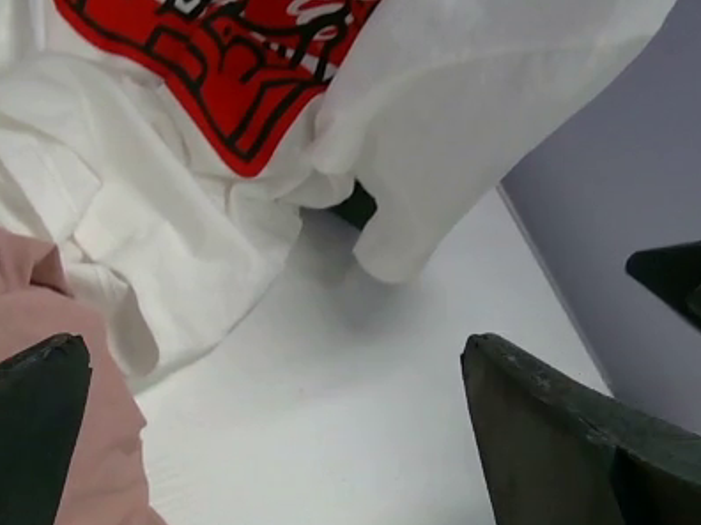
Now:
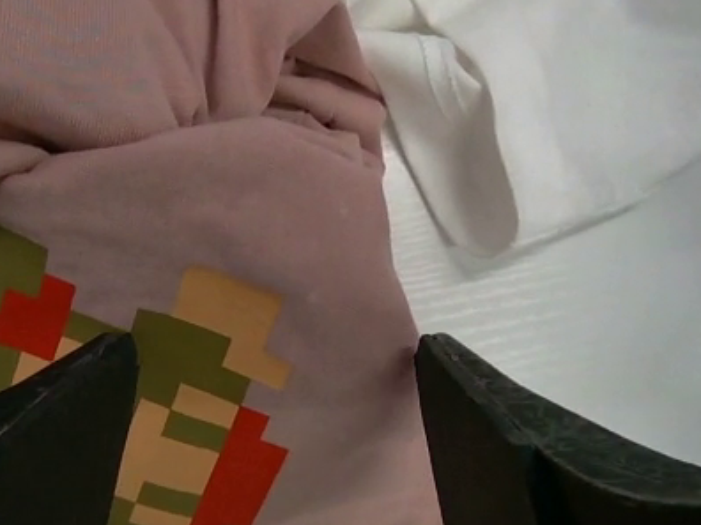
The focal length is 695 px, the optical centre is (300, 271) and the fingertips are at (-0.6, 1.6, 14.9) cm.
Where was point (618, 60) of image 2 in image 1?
[190, 274]
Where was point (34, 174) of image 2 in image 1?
out of view
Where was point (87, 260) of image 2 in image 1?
out of view
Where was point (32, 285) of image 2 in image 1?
out of view
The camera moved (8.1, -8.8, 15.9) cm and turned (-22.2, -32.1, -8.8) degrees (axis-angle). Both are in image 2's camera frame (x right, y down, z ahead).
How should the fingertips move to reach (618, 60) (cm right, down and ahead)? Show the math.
In image 1: (190, 274)
Lens distortion: small
Corrected for the turn = (190, 274) rotated by (22.2, 32.1, 8.8) degrees = (634, -13)
Shift in y = -13 − 60 = -73 px
Pixels from centre = -13 − 271 = -284 px
Depth = (focal length × move down − pixels from centre × move ahead) / shift = (695 × (-8.8) − (-284) × 15.9) / (-73) = (-6116 − (-4515.6)) / (-73) = -1600.4 / (-73) = 21.9 cm
Right of the camera = (x − centre x) × depth / focal length = (618 − 300) × 21.9 / 695 = 10.0 cm
Down from the camera = (y − centre y) × depth / focal length = (60 − 271) × 21.9 / 695 = -6.6 cm
From the fingertips = (right, down, depth) − fingertips = (10.0, -6.6, 21.9) − (-0.6, 1.6, 14.9) = (10.6, -8.2, 7.0) cm
Between the fingers? no
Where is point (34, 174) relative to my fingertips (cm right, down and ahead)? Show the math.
In image 1: out of view, so can't triangulate
Estimated depth ≈ 14.0 cm
Right of the camera = (x − centre x) × depth / focal length = (34 − 300) × 14.0 / 695 = -5.4 cm
Down from the camera = (y − centre y) × depth / focal length = (174 − 271) × 14.0 / 695 = -2.0 cm
From the fingertips = (right, down, depth) − fingertips = (-5.4, -2.0, 14.0) − (-0.6, 1.6, 14.9) = (-4.8, -3.6, -0.9) cm
Between the fingers? no
